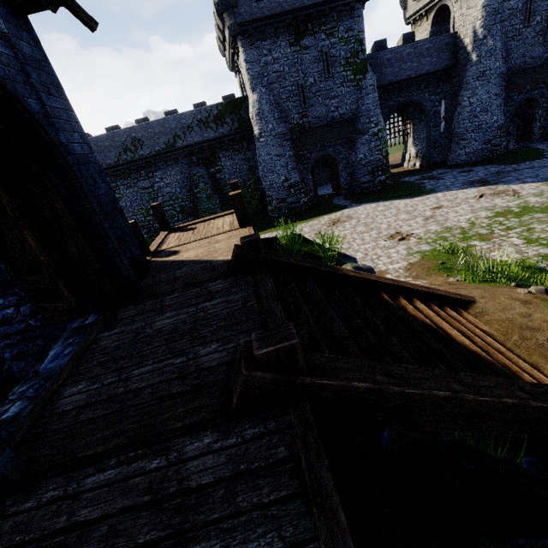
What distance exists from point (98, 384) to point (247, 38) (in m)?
25.7

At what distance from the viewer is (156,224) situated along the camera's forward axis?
91.8 feet

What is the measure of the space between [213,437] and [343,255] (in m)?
6.28

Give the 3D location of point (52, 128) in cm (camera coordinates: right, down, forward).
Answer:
(-362, -238, 448)

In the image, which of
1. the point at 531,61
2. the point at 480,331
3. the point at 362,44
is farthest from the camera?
the point at 531,61

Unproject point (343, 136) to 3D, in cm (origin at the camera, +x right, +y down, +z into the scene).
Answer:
(597, -1175, 2342)

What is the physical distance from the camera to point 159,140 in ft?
80.8

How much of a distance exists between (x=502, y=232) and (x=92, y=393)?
1553 cm

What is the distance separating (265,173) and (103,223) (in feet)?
69.3

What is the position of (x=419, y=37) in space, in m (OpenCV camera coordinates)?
(15.55, -25.22, 29.19)

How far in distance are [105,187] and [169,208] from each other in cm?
2357

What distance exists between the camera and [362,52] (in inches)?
867

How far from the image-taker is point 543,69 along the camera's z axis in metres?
24.2

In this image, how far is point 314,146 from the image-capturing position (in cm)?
2434

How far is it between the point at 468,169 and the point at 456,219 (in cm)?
1351

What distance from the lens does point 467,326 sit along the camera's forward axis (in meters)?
5.15

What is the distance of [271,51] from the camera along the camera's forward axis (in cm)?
2111

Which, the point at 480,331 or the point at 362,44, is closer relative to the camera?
the point at 480,331

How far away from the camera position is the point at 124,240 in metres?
5.73

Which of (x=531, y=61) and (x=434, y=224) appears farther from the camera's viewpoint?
(x=531, y=61)

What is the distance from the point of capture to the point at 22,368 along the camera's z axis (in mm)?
5676

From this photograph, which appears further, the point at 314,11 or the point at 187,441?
the point at 314,11

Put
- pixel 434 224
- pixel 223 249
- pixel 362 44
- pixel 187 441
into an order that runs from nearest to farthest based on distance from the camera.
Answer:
pixel 187 441 < pixel 223 249 < pixel 434 224 < pixel 362 44
